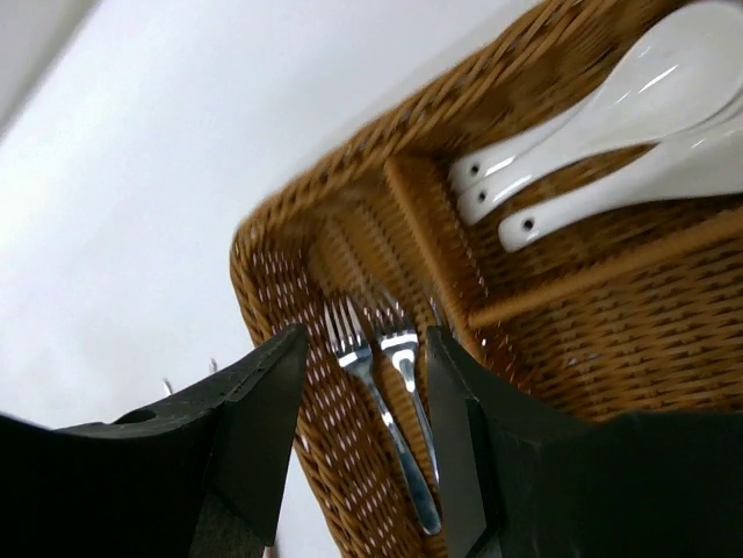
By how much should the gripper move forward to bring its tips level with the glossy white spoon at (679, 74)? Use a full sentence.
Projected onto the approach axis, the distance from the fingertips to the glossy white spoon at (679, 74) comes to 9.3 cm.
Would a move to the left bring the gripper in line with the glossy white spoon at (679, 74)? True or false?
False.
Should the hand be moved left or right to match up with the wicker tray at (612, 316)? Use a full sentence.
To grasp the wicker tray at (612, 316), the jaws have to slide right.
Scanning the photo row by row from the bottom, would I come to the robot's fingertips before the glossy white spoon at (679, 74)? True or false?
True.
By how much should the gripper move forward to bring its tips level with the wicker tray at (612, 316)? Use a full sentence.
Counting only the direction the gripper points, the wicker tray at (612, 316) is ahead of the jaw tips by 4.9 cm.
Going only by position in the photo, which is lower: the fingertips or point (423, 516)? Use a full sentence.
In the photo, point (423, 516) appears lower than the fingertips.
